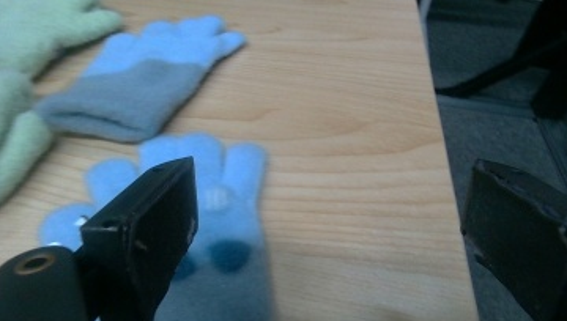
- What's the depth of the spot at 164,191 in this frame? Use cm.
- around 7.8 cm
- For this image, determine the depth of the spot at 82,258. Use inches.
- around 2.5 in
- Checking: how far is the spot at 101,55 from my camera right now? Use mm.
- around 218 mm
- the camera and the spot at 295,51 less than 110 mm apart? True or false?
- false
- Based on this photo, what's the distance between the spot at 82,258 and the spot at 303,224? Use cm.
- around 8.9 cm
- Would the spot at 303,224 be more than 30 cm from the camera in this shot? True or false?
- false
